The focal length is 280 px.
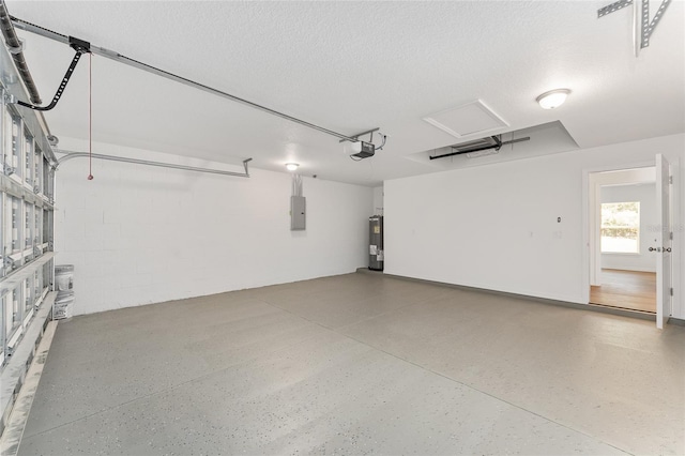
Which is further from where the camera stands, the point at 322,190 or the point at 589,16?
the point at 322,190

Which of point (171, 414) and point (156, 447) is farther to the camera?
point (171, 414)

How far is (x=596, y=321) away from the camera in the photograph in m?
3.64

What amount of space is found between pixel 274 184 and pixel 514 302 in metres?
5.02

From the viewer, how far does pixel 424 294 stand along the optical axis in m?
5.14

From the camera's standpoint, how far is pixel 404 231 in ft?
22.0

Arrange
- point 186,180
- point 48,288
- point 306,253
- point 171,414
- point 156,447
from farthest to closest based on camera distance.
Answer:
point 306,253 > point 186,180 > point 48,288 > point 171,414 > point 156,447

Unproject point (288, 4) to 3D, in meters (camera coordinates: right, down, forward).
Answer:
(-0.30, -1.22, 1.53)

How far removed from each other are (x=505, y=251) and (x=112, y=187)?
6481 mm

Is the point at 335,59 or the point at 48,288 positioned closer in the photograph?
the point at 335,59

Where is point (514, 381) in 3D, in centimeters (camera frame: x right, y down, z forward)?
(136, 122, 222)

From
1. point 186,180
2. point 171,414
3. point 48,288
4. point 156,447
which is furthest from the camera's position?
point 186,180

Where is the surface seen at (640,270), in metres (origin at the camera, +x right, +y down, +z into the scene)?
(7.70, 1.09, 7.25)

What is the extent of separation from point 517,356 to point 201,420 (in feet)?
8.82

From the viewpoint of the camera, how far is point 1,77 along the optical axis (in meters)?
1.73

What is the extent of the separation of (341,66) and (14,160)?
2.58 m

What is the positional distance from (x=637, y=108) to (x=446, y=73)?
229 cm

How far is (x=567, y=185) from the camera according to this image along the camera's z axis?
4410 mm

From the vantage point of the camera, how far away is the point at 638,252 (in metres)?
7.41

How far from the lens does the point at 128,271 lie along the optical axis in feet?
14.0

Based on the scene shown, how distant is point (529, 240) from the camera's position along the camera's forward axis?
15.7 feet

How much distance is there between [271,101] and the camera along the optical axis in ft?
8.80

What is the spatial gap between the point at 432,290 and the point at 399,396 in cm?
371
